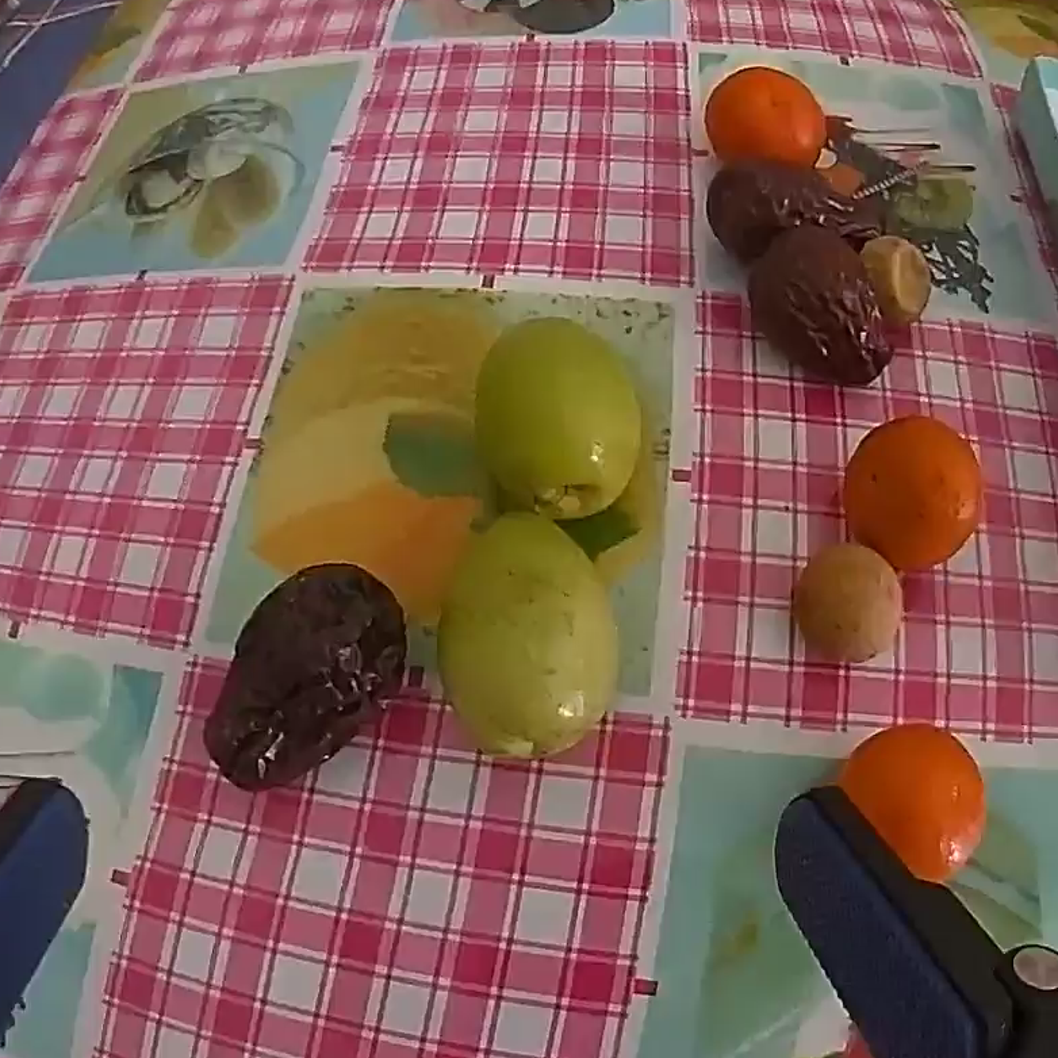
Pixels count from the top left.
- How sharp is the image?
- Somewhat soft and slightly blurry
- Looking at this photo, what's the depth of the checked oilcloth seen at (x=479, y=945)? Tell me briefly.
- 17.1 centimeters from the camera.
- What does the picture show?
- Several fruits, including green, orange and wrinkled dark ones, lie on a pink checked tablecloth with gripper fingers at the lower edges.
- Length of the wrinkled dark fruit seen at (x=306, y=677)? Tell me briefly.
- 5.8 centimeters or so.
- For my lab report, what is the width of the wrinkled dark fruit seen at (x=306, y=677)? Tell me briefly.
- About 3.6 centimeters across.
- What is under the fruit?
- A patterned cloth with checks and printed pictures is under the fruit.
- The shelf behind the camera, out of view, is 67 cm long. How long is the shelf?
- The shelf is 67 cm long.
